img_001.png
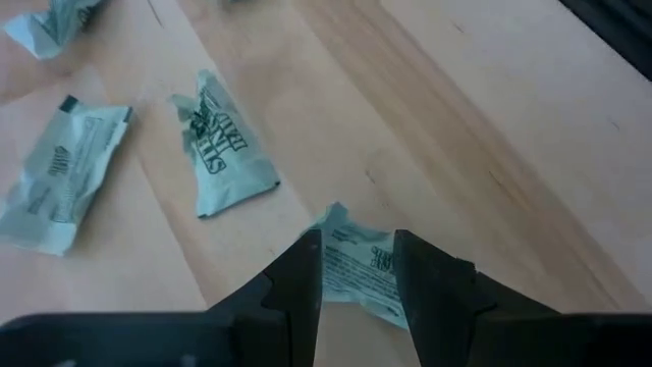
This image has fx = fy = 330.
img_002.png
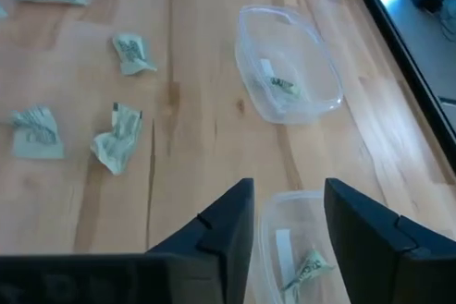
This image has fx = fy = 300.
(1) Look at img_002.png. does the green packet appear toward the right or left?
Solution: left
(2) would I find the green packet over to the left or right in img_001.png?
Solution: left
